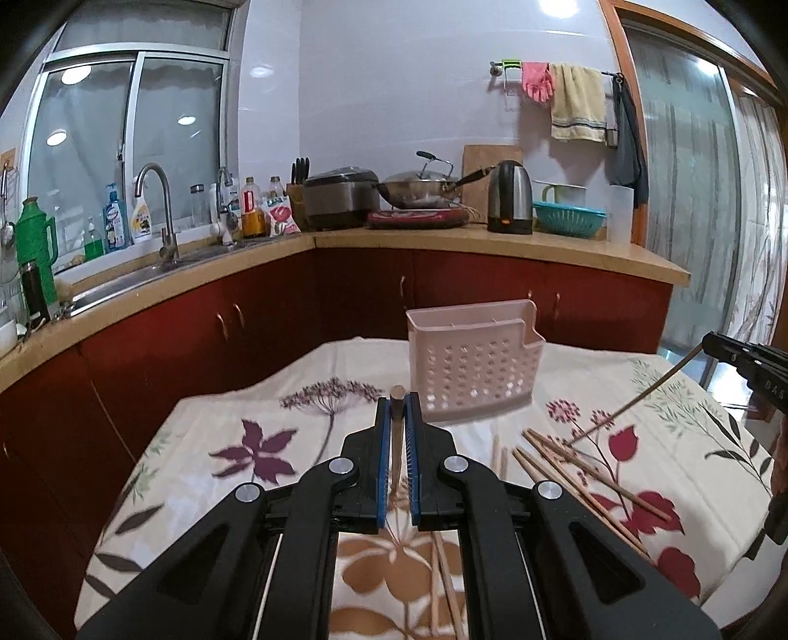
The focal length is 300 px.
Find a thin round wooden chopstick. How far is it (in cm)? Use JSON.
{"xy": [551, 445], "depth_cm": 33.4}
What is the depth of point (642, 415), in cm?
35.0
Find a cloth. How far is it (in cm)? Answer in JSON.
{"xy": [575, 110], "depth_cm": 75.4}
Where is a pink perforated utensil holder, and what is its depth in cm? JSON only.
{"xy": [474, 356], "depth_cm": 35.7}
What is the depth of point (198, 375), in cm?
62.4
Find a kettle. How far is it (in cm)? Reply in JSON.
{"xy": [510, 201], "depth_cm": 77.9}
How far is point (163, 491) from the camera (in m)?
0.26
